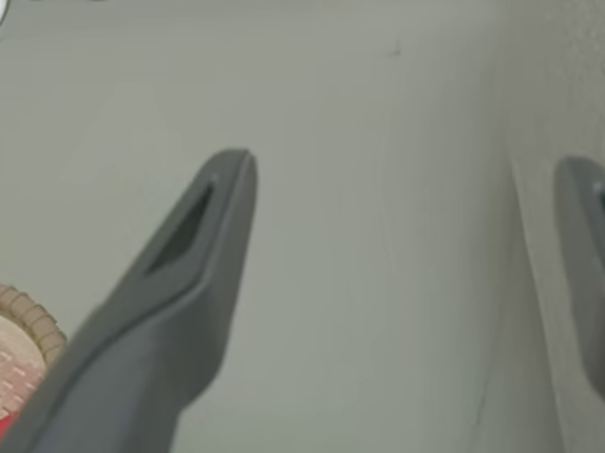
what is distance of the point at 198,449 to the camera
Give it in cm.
roughly 44.3 cm

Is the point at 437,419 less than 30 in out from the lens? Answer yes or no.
yes

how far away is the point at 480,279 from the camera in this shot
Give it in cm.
roughly 47.2 cm

